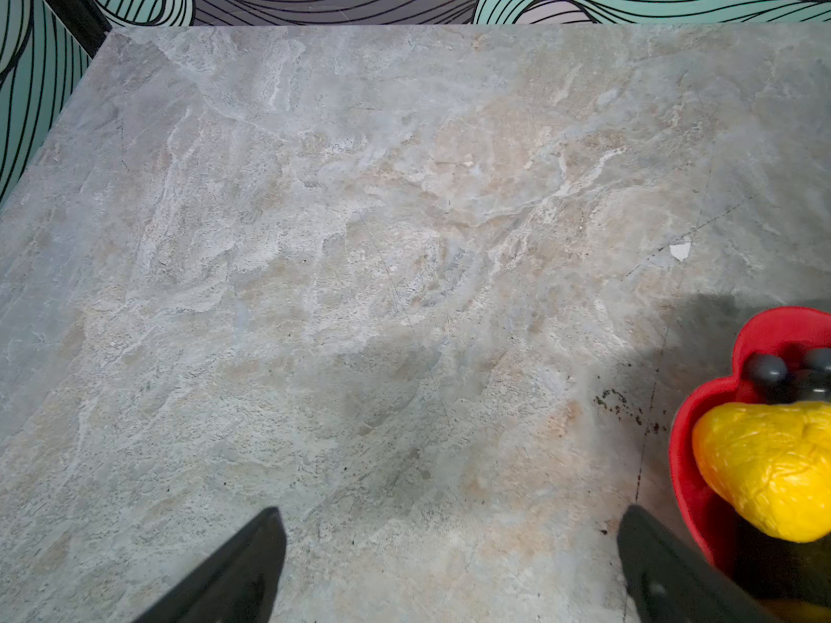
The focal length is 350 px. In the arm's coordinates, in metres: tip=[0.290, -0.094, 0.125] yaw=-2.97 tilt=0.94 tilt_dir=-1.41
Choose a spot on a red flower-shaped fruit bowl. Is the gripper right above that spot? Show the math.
Red flower-shaped fruit bowl: at (782, 332)
Where the gripper would land: (446, 517)
Gap right in the picture ≈ 0.197 m
Gap up in the picture ≈ 0.089 m
Picture right, in the arm's axes = (cos(yaw), sin(yaw)) = (cos(-2.97), sin(-2.97)) = (-0.985, -0.171)
Picture up, in the arm's axes = (-sin(yaw), cos(yaw)) = (0.171, -0.985)
Move = gap right × picture right + gap up × picture up = 0.197 × (-0.985, -0.171) + 0.089 × (0.171, -0.985) = (-0.179, -0.121) m
New position = tip + move = (0.290, -0.094) + (-0.179, -0.121) = (0.111, -0.215) m
Length of the move = √((-0.179)² + (-0.121)²) = 0.216 m
Lined up (within 0.02 m)? 0.216 ≥ 0.02, so no
